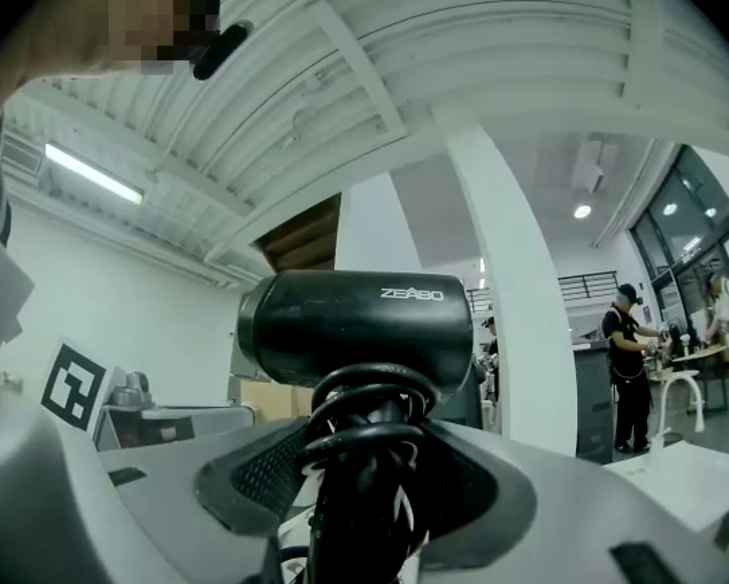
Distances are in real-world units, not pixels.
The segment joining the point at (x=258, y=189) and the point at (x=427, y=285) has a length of 215.8cm.
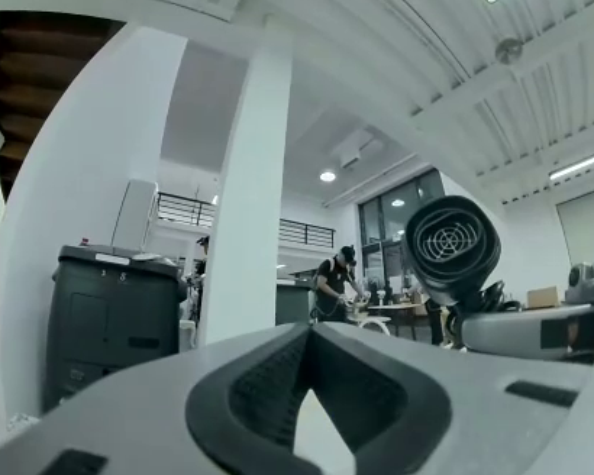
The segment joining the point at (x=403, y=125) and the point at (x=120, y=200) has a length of 265.4cm.
